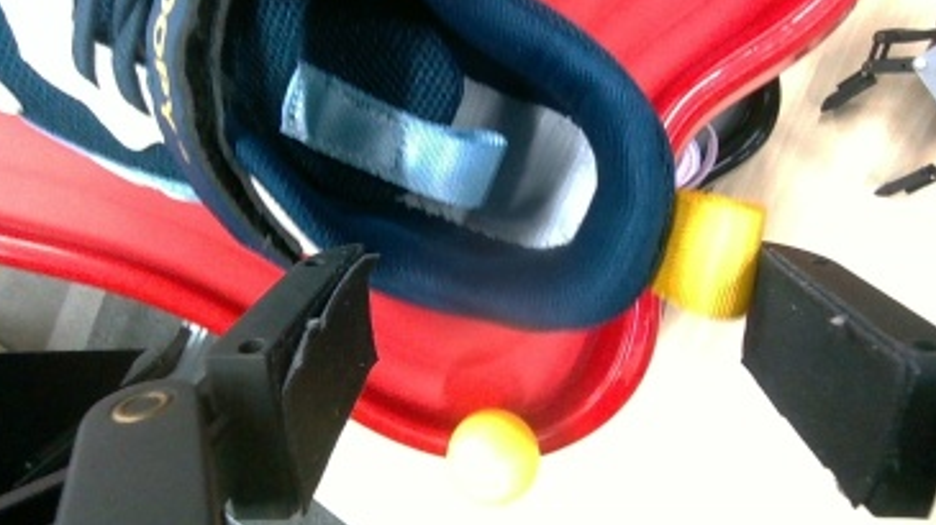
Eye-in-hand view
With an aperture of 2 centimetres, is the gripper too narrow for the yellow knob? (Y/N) Y.
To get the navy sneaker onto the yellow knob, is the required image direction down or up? Down.
